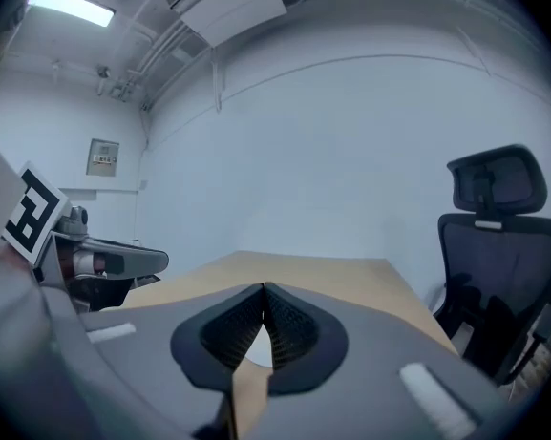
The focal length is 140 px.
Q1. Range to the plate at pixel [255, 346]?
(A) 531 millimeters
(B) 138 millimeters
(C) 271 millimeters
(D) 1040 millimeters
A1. C

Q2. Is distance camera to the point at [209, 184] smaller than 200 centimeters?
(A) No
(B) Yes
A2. B

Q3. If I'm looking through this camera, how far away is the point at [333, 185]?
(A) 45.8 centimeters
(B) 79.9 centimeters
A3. B

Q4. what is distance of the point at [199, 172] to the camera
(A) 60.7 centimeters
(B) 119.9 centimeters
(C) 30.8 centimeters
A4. B

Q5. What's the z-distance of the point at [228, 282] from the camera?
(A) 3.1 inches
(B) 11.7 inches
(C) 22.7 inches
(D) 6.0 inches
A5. C

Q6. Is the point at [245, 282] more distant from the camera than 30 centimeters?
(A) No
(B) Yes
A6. B

